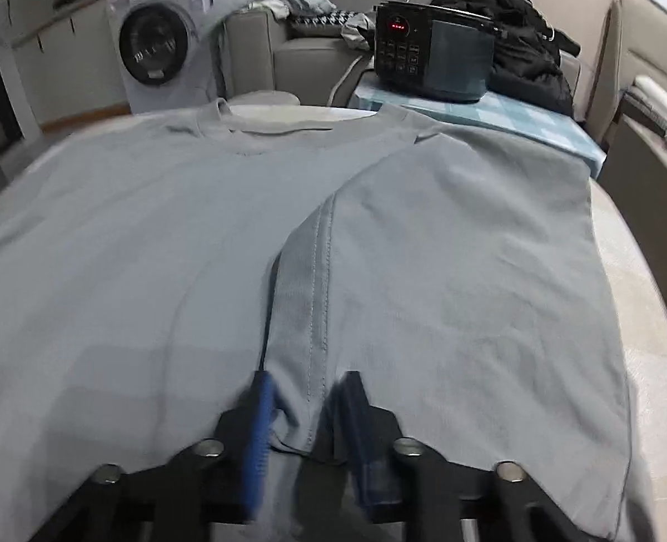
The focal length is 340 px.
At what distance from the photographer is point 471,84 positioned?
0.679 meters

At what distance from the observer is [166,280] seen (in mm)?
172

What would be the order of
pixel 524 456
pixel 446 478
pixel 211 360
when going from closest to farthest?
1. pixel 446 478
2. pixel 524 456
3. pixel 211 360

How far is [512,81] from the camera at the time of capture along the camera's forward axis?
2.588 feet

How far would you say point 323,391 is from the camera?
0.381 ft

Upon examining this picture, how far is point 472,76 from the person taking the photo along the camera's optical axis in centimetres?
66.6

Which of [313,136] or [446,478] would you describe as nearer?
[446,478]

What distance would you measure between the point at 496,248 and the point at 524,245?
2.6 centimetres

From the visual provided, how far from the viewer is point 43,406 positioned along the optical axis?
0.113 meters

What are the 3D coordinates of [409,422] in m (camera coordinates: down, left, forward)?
(0.057, -0.030, 0.119)

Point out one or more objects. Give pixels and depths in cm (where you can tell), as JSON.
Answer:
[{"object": "washing machine", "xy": [162, 50], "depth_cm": 136.5}, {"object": "black cooker", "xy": [434, 53]}, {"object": "stitched hem", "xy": [318, 273], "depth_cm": 14.5}, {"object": "checked cloth", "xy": [501, 120], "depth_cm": 67.4}]

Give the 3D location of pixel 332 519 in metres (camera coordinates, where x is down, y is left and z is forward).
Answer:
(0.087, -0.001, 0.097)

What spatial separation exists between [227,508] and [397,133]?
0.321 metres

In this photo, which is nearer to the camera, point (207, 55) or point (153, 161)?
point (153, 161)

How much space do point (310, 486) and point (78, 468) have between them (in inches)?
4.08

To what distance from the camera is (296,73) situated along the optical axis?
1.342m

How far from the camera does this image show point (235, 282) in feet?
0.573

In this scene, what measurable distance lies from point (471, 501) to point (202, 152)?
306mm
